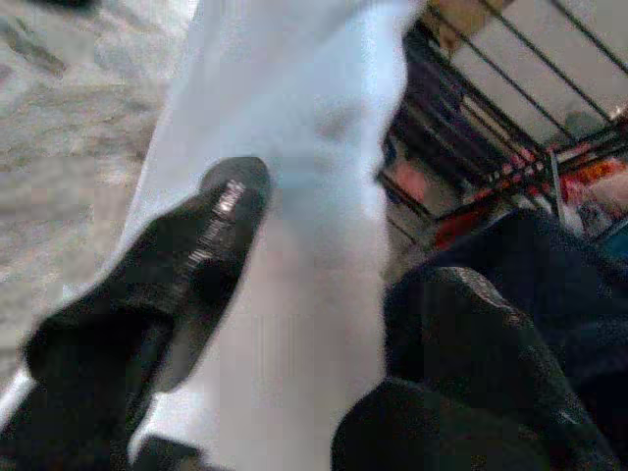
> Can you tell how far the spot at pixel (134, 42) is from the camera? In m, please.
1.083 metres
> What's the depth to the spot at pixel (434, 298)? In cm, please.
9.0 centimetres
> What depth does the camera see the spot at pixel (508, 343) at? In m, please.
0.068 metres
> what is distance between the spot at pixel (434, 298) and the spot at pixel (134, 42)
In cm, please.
123.9 centimetres
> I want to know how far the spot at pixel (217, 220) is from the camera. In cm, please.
6.6 centimetres
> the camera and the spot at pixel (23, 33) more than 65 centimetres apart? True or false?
True
